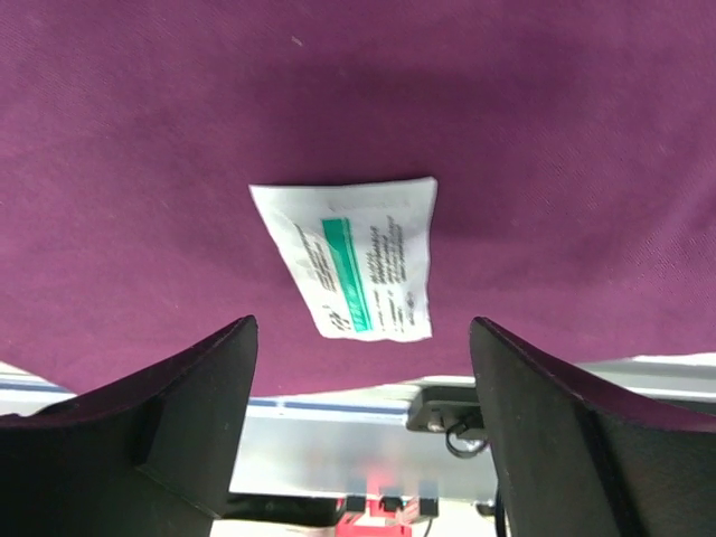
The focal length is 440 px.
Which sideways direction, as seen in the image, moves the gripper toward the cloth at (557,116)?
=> right
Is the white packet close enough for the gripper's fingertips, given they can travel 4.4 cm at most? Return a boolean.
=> true
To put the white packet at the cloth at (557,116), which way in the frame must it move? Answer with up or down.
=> up
